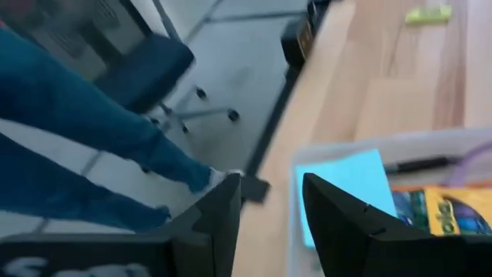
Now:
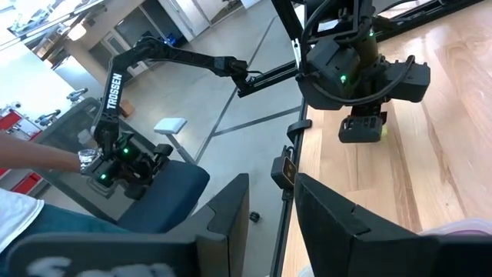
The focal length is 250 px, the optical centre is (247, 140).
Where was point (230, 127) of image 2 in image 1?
[226, 16]
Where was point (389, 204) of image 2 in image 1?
[426, 100]
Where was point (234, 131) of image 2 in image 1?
[230, 23]
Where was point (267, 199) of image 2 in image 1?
[251, 101]
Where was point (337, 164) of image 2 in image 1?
[367, 45]
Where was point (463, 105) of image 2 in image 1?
out of view
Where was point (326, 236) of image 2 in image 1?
on the gripper
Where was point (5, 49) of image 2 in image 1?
out of view
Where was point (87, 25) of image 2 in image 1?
out of view
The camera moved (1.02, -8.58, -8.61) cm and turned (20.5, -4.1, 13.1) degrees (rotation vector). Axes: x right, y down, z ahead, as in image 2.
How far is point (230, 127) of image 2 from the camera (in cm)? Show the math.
Same point in image 1: (226, 16)
Lens distortion: small
Corrected for the turn = (226, 16) rotated by (-20.5, 4.1, -13.1) degrees = (230, 119)
Shift in y = 119 - 127 = -8 px, too small to triangulate
Estimated depth ≈ 267.8 cm
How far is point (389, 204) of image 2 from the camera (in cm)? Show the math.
Same point in image 1: (426, 100)
Lens distortion: small
Corrected for the turn = (426, 100) rotated by (-20.5, 4.1, -13.1) degrees = (446, 147)
Shift in x = 446 - 389 = 57 px
Pixels from centre = 446 - 247 = 199 px
Depth = (focal length × move right - pixels from centre × move ahead) / shift = (250 × 1.02 - 199 × (-8.61)) / 57 = (255 - (-1713.39)) / 57 = 1968.39 / 57 = 34.5 cm
